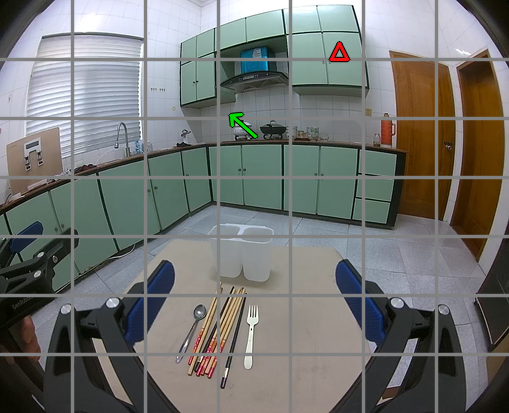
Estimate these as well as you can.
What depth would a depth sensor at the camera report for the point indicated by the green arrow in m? 2.5
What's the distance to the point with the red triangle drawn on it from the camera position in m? 1.3
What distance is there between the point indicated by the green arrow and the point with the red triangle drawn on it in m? 1.7
